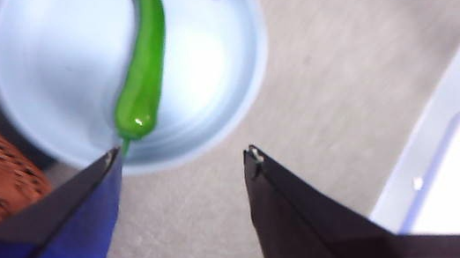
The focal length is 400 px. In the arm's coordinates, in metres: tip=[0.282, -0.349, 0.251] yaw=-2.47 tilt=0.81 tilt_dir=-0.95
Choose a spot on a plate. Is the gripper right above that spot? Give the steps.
Plate: at (53, 76)
Going straight down, the gripper lands at: (169, 229)
Gap right in the picture: about -0.113 m
Gap up in the picture: about 0.133 m
Picture right, in the arm's axes = (cos(yaw), sin(yaw)) = (cos(-2.47), sin(-2.47)) = (-0.783, -0.622)
Picture up, in the arm's axes = (-sin(yaw), cos(yaw)) = (0.622, -0.783)
Move = gap right * picture right + gap up * picture up = -0.113 * (-0.783, -0.622) + 0.133 * (0.622, -0.783) = (0.171, -0.034) m
Target = tip + move = (0.282, -0.349) + (0.171, -0.034) = (0.453, -0.383) m
Distance to move = sqrt(0.171^2 + (-0.034)^2) = 0.174 m
Lined up (within 0.02 m)? 0.174 >= 0.02, so no
